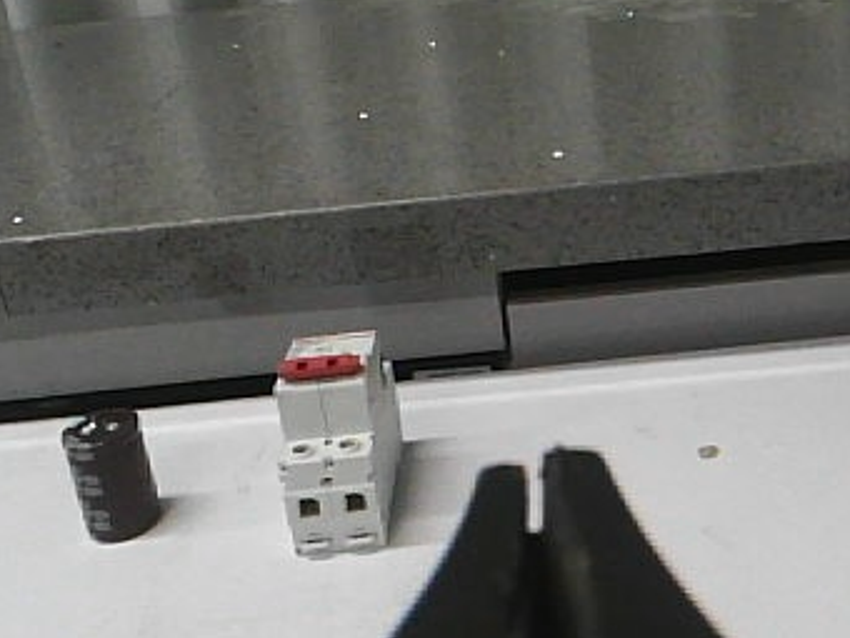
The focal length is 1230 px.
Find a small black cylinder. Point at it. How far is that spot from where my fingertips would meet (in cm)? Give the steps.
Where the fingertips would meet: at (561, 554), depth: about 11.7 cm
Small black cylinder: at (106, 456), depth: about 48.4 cm
Ahead = object depth - fingertip depth = 48.4 - 11.7 = 36.7 cm
Right of the fingertips: about -16.8 cm
Down from the fingertips: about 6.2 cm
Distance = sqrt(ahead^2 + right^2 + down^2) = sqrt(36.7^2 + (-16.8)^2 + 6.2^2) = 40.8 cm
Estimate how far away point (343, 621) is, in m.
0.434
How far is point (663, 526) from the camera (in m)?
0.464
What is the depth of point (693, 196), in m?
0.549
